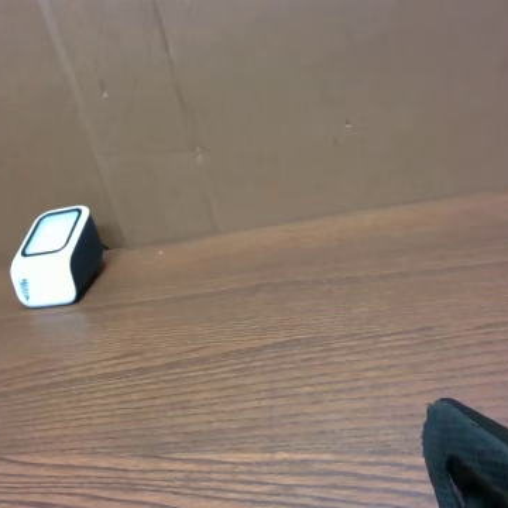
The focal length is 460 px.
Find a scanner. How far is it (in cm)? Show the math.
Pixel: (57, 257)
Edges: (10, 267), (105, 248)
Apparent size = √((105 - 10)² + (267 - 248)²) = 97 px
Actual size ≈ 12.9 cm
Depth = focal length × actual size / apparent size = 460 × 12.9 / 97 = 61.2 cm
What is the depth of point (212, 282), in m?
0.54
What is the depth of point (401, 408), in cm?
31.1
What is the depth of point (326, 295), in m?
0.46
